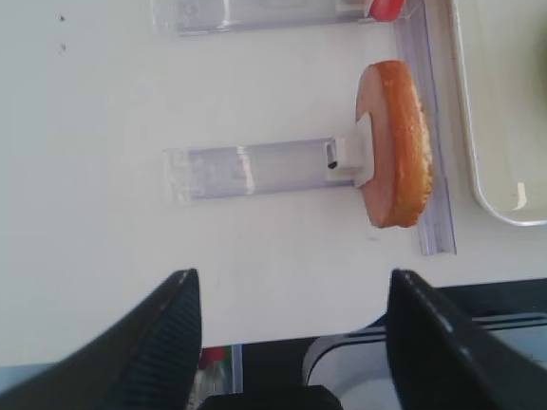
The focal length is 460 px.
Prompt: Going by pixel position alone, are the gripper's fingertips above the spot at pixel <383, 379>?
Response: Yes.

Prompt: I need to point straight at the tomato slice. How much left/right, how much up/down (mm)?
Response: Adjust 58 mm right and 67 mm up.

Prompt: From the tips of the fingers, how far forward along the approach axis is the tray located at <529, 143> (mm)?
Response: Estimated 206 mm.

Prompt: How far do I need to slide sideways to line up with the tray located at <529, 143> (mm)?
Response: Approximately 166 mm right.

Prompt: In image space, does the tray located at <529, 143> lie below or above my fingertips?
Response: The tray located at <529, 143> appears above the fingertips in the picture.

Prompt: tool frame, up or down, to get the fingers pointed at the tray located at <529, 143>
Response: You'd move down.

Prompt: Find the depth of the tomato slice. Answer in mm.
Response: Around 280 mm.

